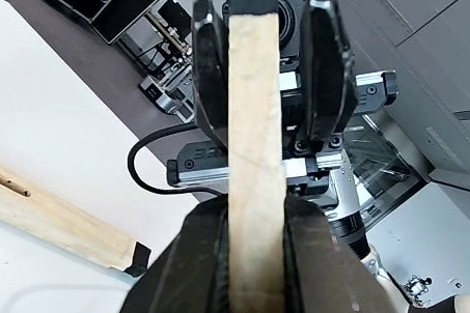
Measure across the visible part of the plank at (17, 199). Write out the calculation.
Physical size ≈ 3.5 cm
Endpoints: (6, 221), (28, 180)
Size in pixels = sqrt((28 - 6)^2 + (221 - 180)^2) = 47 px
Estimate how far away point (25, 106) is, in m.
0.360
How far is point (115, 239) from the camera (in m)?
0.282
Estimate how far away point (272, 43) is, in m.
0.079
